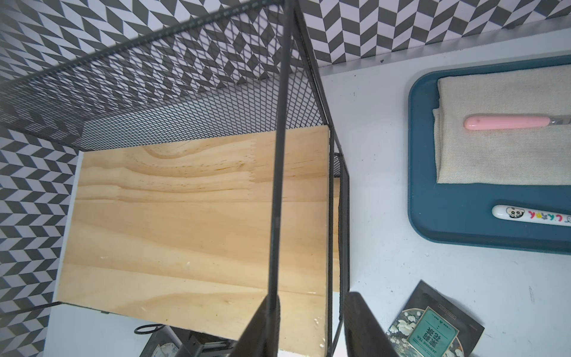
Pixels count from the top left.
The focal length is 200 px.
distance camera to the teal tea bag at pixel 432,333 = 10 inches
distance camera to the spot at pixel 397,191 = 12 inches
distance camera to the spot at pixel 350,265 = 12 inches
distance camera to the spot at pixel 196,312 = 6 inches
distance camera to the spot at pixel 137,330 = 15 inches
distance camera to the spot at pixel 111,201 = 8 inches
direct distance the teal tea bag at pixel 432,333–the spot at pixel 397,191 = 7 inches
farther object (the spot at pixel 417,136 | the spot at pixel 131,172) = the spot at pixel 417,136
